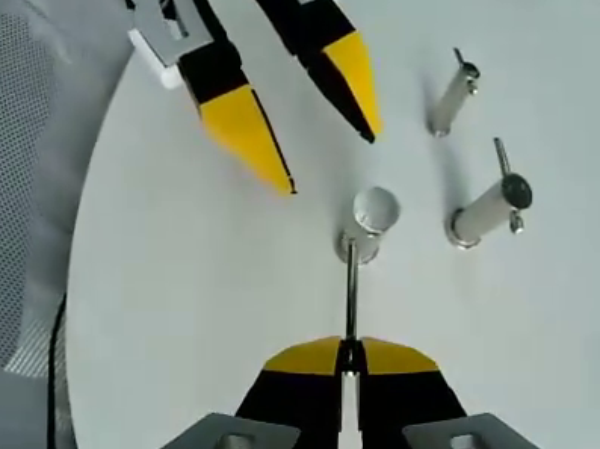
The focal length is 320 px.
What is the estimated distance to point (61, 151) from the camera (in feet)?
0.76

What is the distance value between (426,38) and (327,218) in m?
0.19

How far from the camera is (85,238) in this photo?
0.632 feet

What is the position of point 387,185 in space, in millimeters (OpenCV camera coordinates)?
(55, -24, 194)

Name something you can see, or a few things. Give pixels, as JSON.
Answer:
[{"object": "cotter pin", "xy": [348, 289]}]

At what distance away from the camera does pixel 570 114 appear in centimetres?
20.8

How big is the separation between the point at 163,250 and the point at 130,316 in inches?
1.93

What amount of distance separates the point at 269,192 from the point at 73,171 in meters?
0.20

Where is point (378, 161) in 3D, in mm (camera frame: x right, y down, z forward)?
(51, -41, 200)

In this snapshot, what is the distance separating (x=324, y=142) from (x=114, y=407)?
22.8cm

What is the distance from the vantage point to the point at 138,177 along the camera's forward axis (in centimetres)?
20.4

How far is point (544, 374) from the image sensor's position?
5.90 inches

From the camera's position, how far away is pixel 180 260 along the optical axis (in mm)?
186

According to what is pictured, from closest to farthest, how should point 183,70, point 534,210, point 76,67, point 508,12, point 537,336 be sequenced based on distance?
point 183,70
point 537,336
point 534,210
point 76,67
point 508,12

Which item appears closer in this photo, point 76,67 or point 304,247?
point 304,247

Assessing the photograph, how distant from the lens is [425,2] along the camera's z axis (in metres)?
0.25

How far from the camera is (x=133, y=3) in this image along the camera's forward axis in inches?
3.72

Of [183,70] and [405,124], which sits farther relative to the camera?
[405,124]
